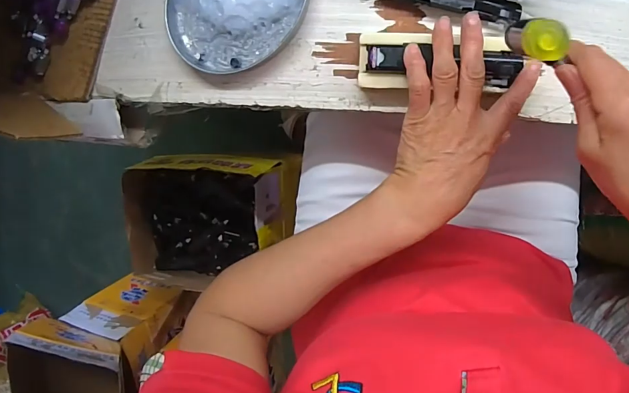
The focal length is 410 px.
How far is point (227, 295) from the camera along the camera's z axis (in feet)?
1.065

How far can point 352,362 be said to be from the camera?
23.9 centimetres

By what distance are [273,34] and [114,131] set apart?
20.7 centimetres

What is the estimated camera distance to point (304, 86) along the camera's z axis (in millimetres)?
345

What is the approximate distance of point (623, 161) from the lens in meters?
0.174

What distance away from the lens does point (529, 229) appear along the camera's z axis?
41.2cm

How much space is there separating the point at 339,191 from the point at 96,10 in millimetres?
348

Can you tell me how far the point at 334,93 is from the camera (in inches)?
13.32

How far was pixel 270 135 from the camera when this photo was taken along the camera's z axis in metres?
1.116

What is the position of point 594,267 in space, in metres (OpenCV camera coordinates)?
(0.671, 0.201, 0.838)

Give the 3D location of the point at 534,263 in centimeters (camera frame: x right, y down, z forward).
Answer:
(22.4, 7.7, 38.3)

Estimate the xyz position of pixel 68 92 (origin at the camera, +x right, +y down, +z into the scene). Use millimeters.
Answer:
(-297, -103, 412)

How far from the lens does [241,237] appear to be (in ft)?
2.485

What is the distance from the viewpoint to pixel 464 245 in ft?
1.283
